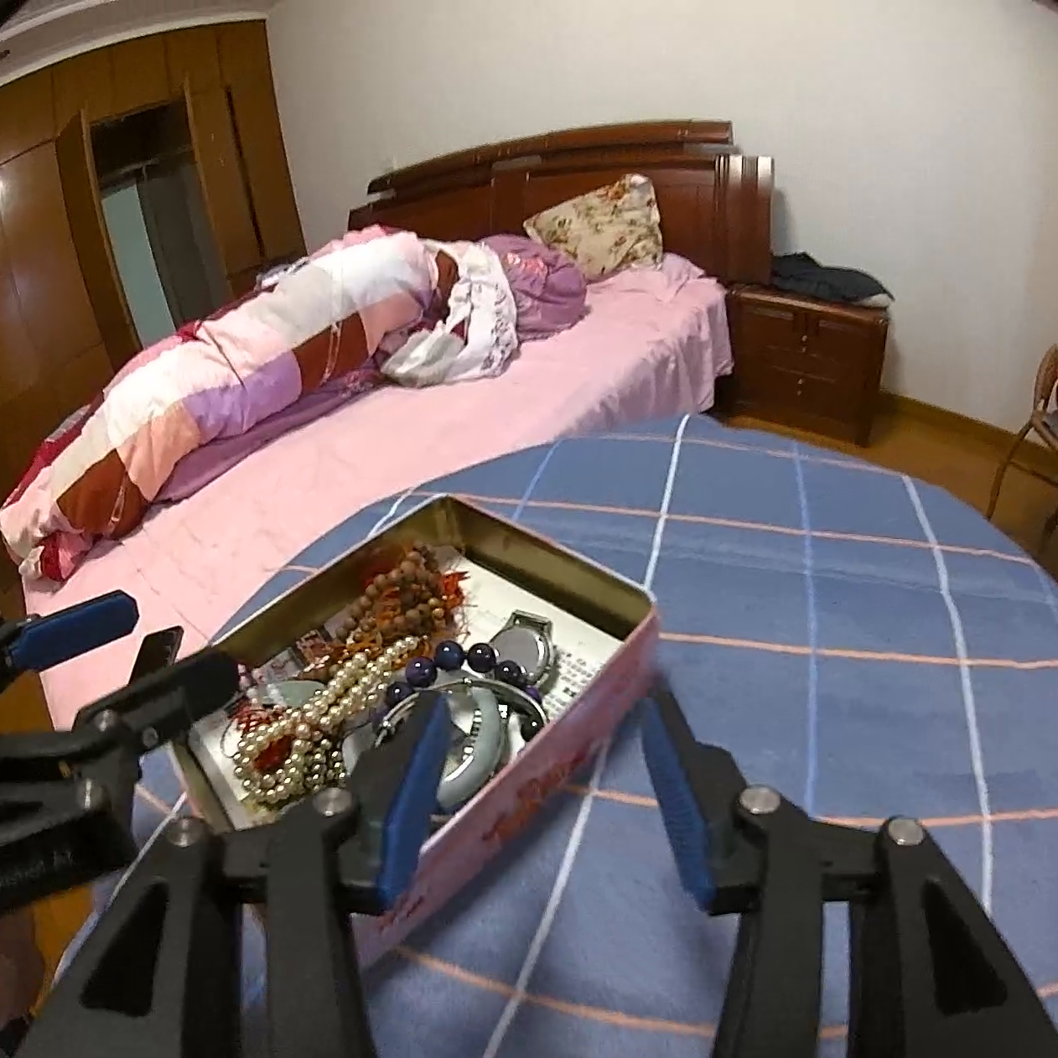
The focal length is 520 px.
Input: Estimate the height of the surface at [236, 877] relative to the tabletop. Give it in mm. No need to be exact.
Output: 133
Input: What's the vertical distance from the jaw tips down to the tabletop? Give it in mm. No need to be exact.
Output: 87
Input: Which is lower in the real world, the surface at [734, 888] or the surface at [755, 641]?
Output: surface at [755, 641]
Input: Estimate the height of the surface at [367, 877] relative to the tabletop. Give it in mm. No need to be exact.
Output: 132
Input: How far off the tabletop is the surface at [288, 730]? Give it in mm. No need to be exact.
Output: 30
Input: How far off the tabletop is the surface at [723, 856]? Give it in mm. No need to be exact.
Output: 124
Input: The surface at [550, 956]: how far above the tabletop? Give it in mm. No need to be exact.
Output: 0
